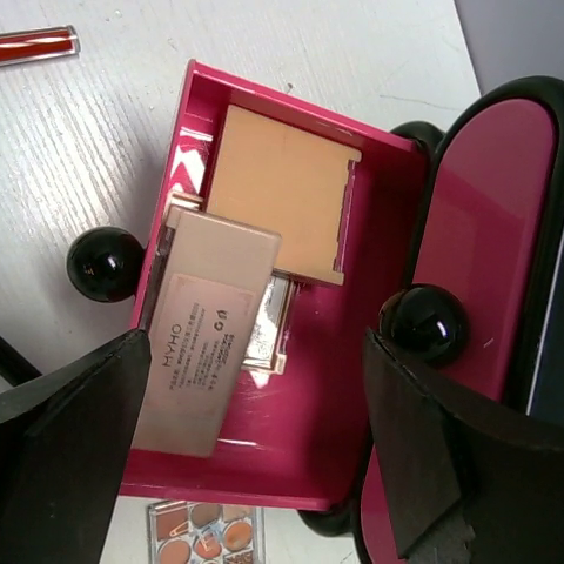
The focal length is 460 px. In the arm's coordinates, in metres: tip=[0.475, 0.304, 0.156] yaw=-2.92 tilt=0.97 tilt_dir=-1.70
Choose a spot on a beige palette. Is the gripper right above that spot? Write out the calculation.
Beige palette: at (209, 347)
Where the gripper would land: (210, 329)
Offset right in the picture: about 0.000 m
Offset up in the picture: about -0.007 m
Picture right, in the arm's axes = (cos(yaw), sin(yaw)) = (cos(-2.92), sin(-2.92)) = (-0.976, -0.220)
Picture up, in the arm's axes = (-sin(yaw), cos(yaw)) = (0.220, -0.976)
Move = offset right * picture right + offset up * picture up = 0.000 * (-0.976, -0.220) + (-0.007) * (0.220, -0.976) = (-0.002, 0.007) m
Target = tip + move = (0.475, 0.304) + (-0.002, 0.007) = (0.473, 0.311) m
Length of the move = sqrt((-0.002)^2 + 0.007^2) = 0.007 m
Lined up (within 0.02 m)? 0.007 < 0.02, so yes
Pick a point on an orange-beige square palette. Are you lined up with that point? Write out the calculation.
Orange-beige square palette: at (280, 188)
Where the gripper would land: (210, 329)
Offset right in the picture: about 0.030 m
Offset up in the picture: about 0.061 m
Picture right, in the arm's axes = (cos(yaw), sin(yaw)) = (cos(-2.92), sin(-2.92)) = (-0.976, -0.220)
Picture up, in the arm's axes = (-sin(yaw), cos(yaw)) = (0.220, -0.976)
Move = offset right * picture right + offset up * picture up = 0.030 * (-0.976, -0.220) + 0.061 * (0.220, -0.976) = (-0.016, -0.066) m
Target = tip + move = (0.475, 0.304) + (-0.016, -0.066) = (0.459, 0.238) m
Length of the move = sqrt((-0.016)^2 + (-0.066)^2) = 0.068 m
Lined up (within 0.02 m)? 0.068 >= 0.02, so no
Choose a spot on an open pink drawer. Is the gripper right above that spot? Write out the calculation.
Open pink drawer: at (286, 452)
Where the gripper would land: (210, 329)
Offset right in the picture: about 0.043 m
Offset up in the picture: about -0.062 m
Picture right, in the arm's axes = (cos(yaw), sin(yaw)) = (cos(-2.92), sin(-2.92)) = (-0.976, -0.220)
Picture up, in the arm's axes = (-sin(yaw), cos(yaw)) = (0.220, -0.976)
Move = offset right * picture right + offset up * picture up = 0.043 * (-0.976, -0.220) + (-0.062) * (0.220, -0.976) = (-0.056, 0.051) m
Target = tip + move = (0.475, 0.304) + (-0.056, 0.051) = (0.419, 0.355) m
Length of the move = sqrt((-0.056)^2 + 0.051^2) = 0.076 m
Lined up (within 0.02 m)? 0.076 >= 0.02, so no
